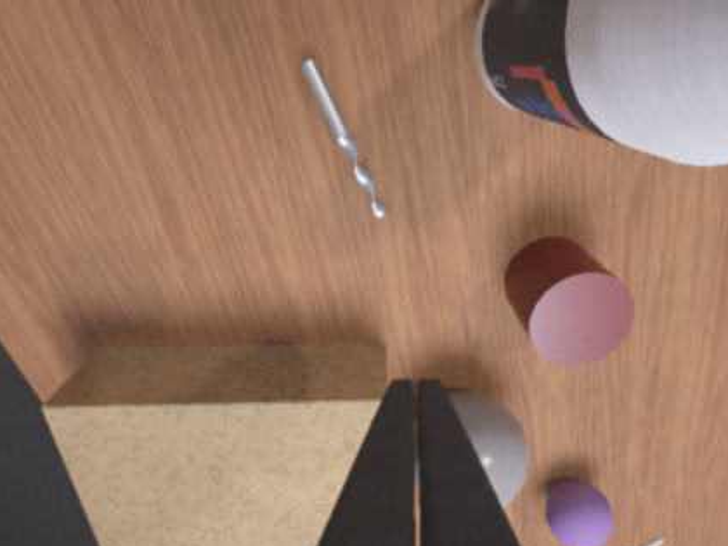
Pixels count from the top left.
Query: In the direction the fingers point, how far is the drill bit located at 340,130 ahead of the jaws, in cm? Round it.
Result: 11 cm or so.
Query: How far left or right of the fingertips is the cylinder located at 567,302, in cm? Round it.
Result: That's 7 cm right.
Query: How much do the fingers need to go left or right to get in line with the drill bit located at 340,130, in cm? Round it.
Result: Estimate: 3 cm left.
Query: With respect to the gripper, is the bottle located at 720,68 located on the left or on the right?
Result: For the bottle located at 720,68, it's right.
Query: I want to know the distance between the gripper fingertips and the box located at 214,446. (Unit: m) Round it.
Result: Something like 0.14 m.
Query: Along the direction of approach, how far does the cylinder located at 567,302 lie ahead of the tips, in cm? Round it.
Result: Close to 8 cm.
